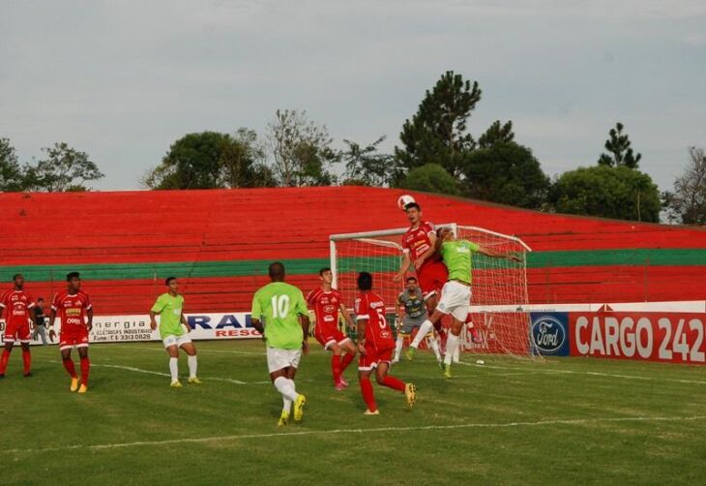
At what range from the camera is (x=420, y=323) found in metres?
25.2

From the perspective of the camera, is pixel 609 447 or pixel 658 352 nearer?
pixel 609 447

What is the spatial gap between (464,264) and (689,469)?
23.8 feet

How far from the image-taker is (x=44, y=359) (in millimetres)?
28922

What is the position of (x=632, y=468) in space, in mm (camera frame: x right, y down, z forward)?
(2596, 2092, 9492)

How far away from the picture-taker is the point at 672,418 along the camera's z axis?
501 inches

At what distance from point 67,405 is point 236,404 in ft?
9.34

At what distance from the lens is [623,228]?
56375 mm

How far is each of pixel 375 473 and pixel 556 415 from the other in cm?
440

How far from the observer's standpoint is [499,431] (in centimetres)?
1186

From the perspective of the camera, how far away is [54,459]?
35.3ft

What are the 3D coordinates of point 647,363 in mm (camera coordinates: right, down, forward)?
(7080, 2895, 24531)

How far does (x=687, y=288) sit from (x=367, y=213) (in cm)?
2001

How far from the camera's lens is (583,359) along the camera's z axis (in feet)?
85.7

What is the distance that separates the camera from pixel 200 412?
14.7 m

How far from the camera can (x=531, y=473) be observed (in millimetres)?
9344

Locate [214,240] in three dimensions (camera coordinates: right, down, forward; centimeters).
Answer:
(-780, -14, 5734)

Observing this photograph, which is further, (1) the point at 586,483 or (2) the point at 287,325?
(2) the point at 287,325

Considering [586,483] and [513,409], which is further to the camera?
[513,409]

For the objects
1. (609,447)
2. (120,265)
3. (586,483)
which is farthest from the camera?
(120,265)

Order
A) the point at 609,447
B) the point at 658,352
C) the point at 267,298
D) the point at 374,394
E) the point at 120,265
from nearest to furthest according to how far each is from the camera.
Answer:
the point at 609,447
the point at 267,298
the point at 374,394
the point at 658,352
the point at 120,265

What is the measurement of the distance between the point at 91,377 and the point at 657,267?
116 feet

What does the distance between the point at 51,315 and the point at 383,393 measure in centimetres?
709
